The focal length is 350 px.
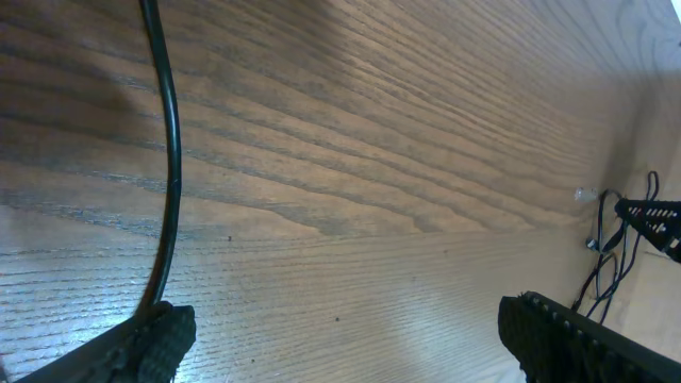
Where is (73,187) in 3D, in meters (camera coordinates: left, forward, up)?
(0.096, 0.122, 0.002)

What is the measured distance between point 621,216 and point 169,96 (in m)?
0.56

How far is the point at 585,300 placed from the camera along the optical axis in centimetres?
56.5

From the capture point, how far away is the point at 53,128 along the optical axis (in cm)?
11.5

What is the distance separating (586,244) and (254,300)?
52.4cm

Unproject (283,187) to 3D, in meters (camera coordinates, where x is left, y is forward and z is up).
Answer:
(0.030, 0.174, 0.002)

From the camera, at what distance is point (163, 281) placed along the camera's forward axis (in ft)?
0.47

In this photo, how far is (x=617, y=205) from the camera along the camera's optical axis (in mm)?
466

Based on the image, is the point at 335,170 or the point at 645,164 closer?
the point at 335,170

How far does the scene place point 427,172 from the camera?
0.24 meters

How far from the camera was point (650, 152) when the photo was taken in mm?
632

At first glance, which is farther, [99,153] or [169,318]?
[99,153]

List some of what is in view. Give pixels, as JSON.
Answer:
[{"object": "black cable", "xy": [173, 160]}]

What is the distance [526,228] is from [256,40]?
330 mm

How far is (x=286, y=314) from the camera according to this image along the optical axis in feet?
0.63

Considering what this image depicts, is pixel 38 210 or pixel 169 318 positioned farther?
pixel 38 210

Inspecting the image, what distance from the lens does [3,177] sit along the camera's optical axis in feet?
0.36

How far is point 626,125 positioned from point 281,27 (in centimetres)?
56.9
